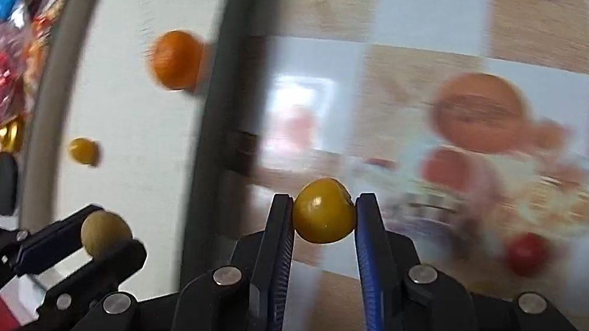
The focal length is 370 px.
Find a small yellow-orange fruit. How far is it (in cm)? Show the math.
Pixel: (324, 211)
Edge pixels: (319, 179), (327, 243)
Span in the image = sqrt((327 - 319)**2 + (243 - 179)**2) = 64 px
True span ~ 2.1 cm
Depth = focal length * true span / span in the image = 370 * 2.1 / 64 = 12.1 cm
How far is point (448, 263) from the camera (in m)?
0.166
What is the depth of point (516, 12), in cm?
18.0
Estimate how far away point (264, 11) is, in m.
0.234
